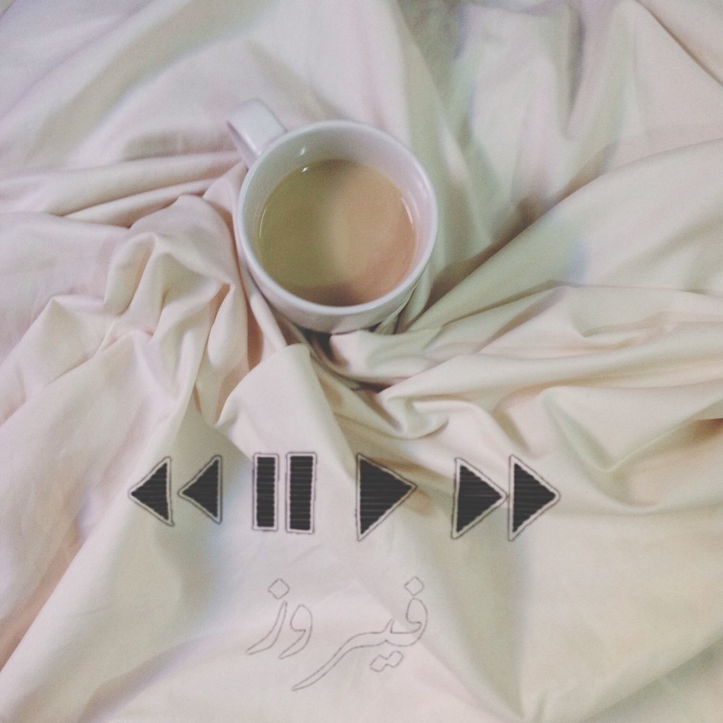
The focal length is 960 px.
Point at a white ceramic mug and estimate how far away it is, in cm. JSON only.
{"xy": [310, 149], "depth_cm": 41.8}
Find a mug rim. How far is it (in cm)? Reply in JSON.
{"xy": [364, 305], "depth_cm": 38.9}
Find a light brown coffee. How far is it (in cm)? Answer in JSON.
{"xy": [336, 232], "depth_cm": 43.4}
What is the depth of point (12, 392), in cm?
42.0
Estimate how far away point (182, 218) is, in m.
0.428
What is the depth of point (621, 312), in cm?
42.9
